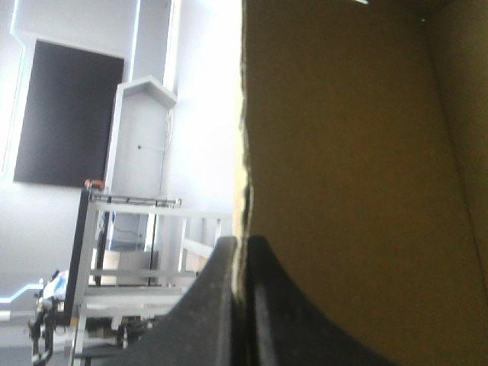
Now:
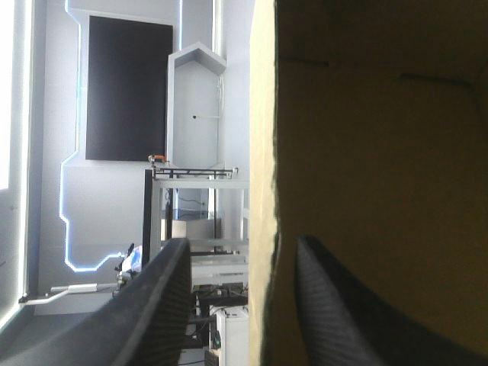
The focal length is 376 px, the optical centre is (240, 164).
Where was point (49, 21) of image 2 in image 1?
out of view
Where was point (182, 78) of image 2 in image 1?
[130, 109]
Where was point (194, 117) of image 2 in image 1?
[139, 147]
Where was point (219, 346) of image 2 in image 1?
out of view
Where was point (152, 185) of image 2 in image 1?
[87, 207]
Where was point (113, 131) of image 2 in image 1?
[49, 153]
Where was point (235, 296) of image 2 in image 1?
hidden
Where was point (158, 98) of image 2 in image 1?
[102, 123]
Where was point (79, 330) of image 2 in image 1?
on the gripper
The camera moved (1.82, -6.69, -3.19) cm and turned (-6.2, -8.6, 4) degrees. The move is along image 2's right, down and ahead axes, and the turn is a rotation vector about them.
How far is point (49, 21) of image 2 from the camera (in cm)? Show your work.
In image 1: out of view, so can't triangulate
Depth by eye ≈ 407.1 cm
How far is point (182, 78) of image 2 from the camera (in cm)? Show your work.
In image 1: (130, 109)
Lens distortion: small
Corrected for the turn = (130, 109) rotated by (6.2, 8.6, -4) degrees = (183, 75)
Shift in y = 75 - 78 = -3 px, too small to triangulate
Depth by eye ≈ 425.5 cm
